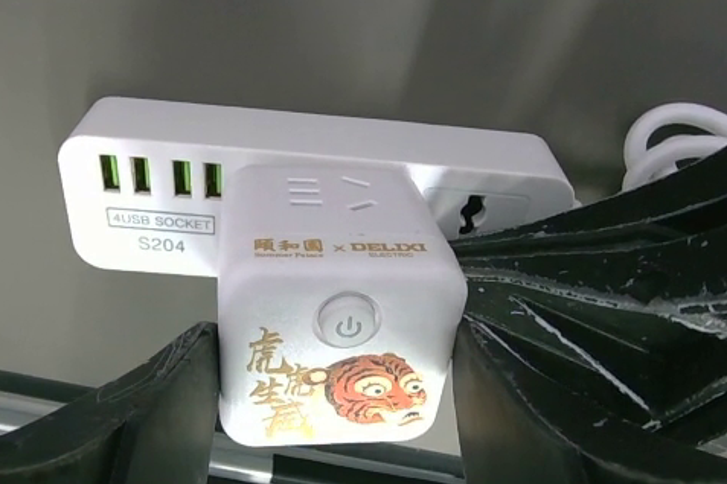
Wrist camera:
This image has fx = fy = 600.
If the box drawn around the white power strip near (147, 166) is expanded until it covers the white tiger-printed cube plug too, which vertical edge of the box stays where it was, the right or left one?
A) left
B) right
A
Once the picture is given a quarter turn to the left, is the white power strip positioned higher or lower than the white tiger-printed cube plug?
A) higher
B) lower
B
A caption banner slides in from one edge of the photo. From which edge, bottom or top, must it come to cover the white power strip before the white tiger-printed cube plug?
A) top
B) bottom
A
